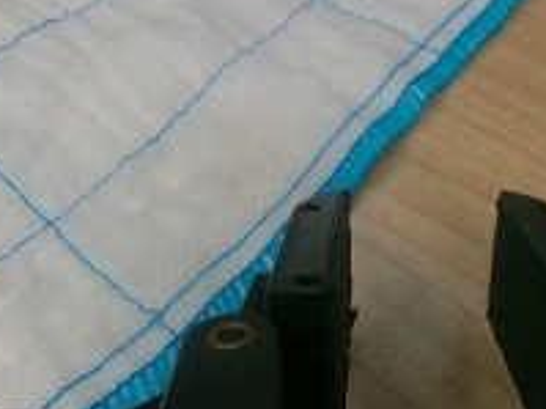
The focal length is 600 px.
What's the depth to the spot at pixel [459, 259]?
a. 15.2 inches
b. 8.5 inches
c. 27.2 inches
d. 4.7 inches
d.
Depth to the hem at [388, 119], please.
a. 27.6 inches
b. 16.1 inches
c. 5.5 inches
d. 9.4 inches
c.
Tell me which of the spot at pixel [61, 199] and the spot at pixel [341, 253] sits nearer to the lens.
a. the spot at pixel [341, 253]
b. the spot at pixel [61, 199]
a.
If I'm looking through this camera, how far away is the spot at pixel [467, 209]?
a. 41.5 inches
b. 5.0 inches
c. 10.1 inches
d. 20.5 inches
b.
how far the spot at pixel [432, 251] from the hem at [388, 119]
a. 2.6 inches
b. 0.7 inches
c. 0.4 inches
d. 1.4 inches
d.
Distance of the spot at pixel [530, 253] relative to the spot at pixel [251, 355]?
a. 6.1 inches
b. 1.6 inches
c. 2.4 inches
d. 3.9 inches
b.
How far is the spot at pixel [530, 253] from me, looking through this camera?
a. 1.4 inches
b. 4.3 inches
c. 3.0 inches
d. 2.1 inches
c.
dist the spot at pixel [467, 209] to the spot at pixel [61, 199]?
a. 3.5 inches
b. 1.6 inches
a.
